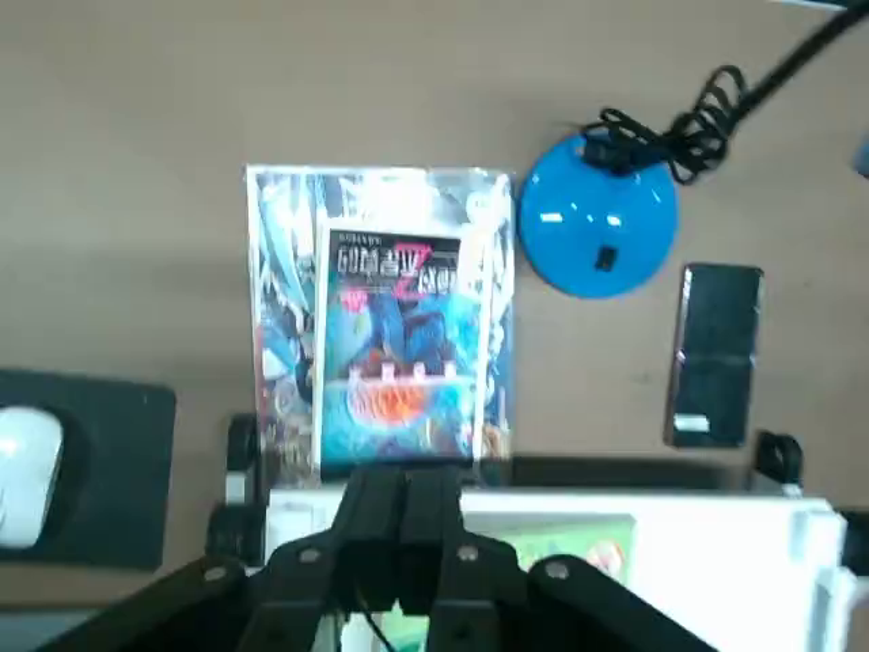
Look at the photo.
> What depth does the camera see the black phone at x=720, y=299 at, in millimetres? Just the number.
466
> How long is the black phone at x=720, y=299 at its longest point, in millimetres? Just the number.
164
